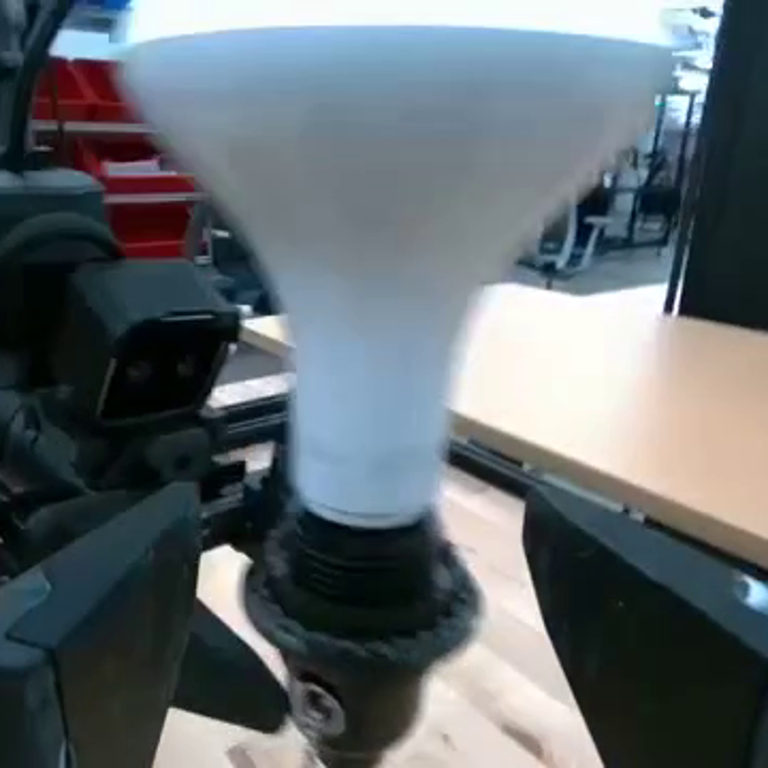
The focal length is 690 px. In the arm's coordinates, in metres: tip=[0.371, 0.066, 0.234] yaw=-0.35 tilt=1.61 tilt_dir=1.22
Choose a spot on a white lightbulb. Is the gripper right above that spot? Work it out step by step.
White lightbulb: at (464, 94)
Going straight down, the gripper lands at: (366, 503)
Gap right in the image ≈ 0.016 m
Gap up in the image ≈ 0.003 m
Image right, in the arm's axes = (cos(yaw), sin(yaw)) = (cos(-0.35), sin(-0.35)) = (0.939, -0.343)
Image up, in the arm's axes = (-sin(yaw), cos(yaw)) = (0.343, 0.939)
Move = gap right × image right + gap up × image up = 0.016 × (0.939, -0.343) + 0.003 × (0.343, 0.939) = (0.016, -0.003) m
Target = tip + move = (0.371, 0.066) + (0.016, -0.003) = (0.387, 0.063) m
Length of the move = √(0.016² + (-0.003)²) = 0.016 m
Lined up (within 0.02 m)? 0.016 < 0.02, so yes
